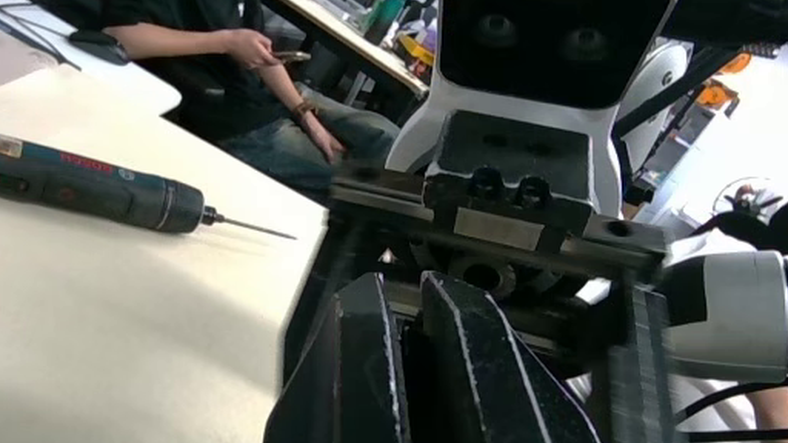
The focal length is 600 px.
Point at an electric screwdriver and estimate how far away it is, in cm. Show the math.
Pixel: (65, 182)
Endpoints: (111, 218), (123, 167)
Size in pixels = sqrt((123 - 111)^2 + (218 - 167)^2) = 52 px
Actual size: about 3.6 cm
Distance = focal length * actual size / size in pixels = 600 * 3.6 / 52 = 41.5 cm
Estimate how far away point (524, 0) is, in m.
0.11
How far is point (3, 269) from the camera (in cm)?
34.2
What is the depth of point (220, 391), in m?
0.35
